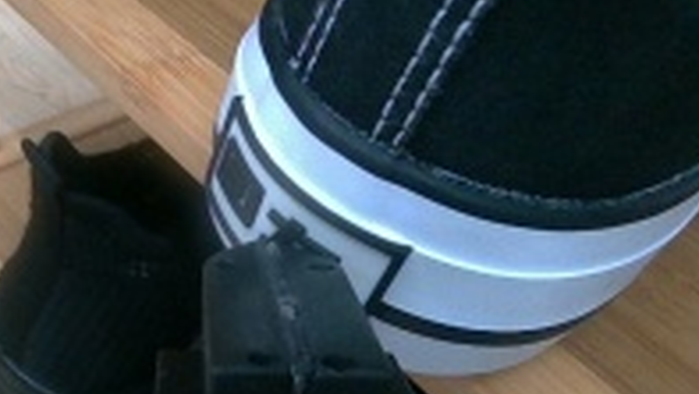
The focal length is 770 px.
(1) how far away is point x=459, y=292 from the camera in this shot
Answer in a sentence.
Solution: Point x=459, y=292 has a depth from the camera of 11.9 centimetres.
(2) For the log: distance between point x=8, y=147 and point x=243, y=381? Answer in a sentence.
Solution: The direct distance between point x=8, y=147 and point x=243, y=381 works out to 35.1 centimetres.
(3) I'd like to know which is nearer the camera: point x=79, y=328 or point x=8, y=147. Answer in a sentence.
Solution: Point x=79, y=328 and point x=8, y=147 differ in depth, and the closer of them is point x=79, y=328.
